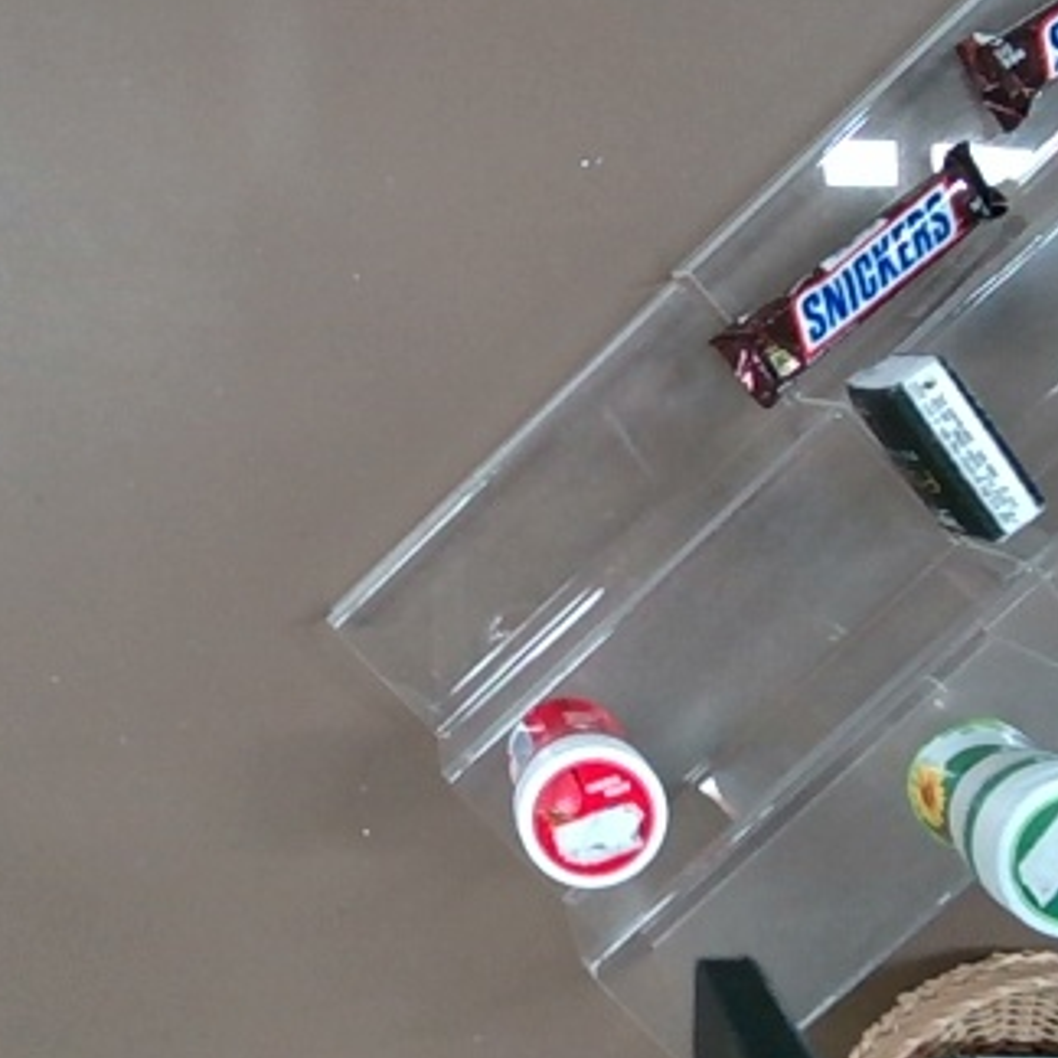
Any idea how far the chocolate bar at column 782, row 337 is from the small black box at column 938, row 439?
3.6 inches
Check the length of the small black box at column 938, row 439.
3.0 inches
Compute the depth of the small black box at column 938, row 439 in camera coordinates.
17.8 inches
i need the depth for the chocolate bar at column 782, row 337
20.7 inches
